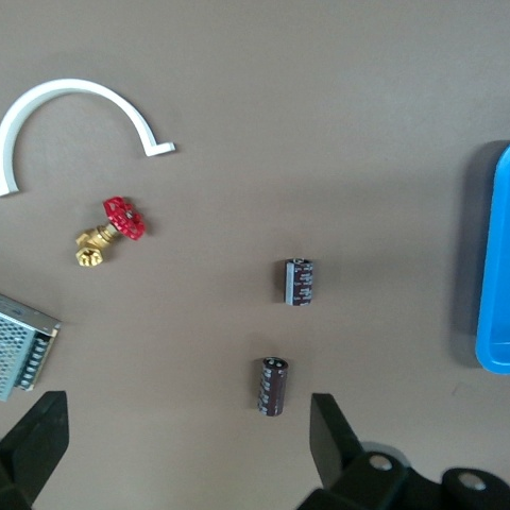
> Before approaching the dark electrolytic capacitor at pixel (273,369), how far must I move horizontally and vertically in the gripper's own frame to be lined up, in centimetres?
Move the gripper 7.6 cm to the right and 8.8 cm down.
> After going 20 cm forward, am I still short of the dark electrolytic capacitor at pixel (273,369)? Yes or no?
yes
